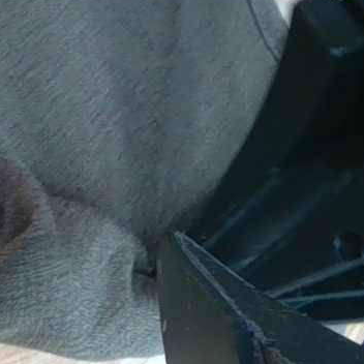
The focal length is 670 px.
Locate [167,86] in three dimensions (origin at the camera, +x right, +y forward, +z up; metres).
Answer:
(-0.007, 0.268, 0.038)

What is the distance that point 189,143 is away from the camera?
0.910 feet

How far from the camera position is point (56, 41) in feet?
0.726

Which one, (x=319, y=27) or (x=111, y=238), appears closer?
(x=319, y=27)

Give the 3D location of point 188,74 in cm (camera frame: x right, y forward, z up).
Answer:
(0.2, 27.8, 4.4)

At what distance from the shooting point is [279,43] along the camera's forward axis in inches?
12.70

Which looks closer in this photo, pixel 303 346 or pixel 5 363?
pixel 303 346

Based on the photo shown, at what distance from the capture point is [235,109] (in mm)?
299

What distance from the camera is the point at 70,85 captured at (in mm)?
227

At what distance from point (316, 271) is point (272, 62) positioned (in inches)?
5.64

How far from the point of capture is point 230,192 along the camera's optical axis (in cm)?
21.6

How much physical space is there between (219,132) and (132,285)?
0.327 ft

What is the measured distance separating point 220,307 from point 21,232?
0.095 metres

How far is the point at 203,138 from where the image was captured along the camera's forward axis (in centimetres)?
28.3

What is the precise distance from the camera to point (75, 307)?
18.5cm

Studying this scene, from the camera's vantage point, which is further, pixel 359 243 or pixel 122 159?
pixel 122 159

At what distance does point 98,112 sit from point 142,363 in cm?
10.0
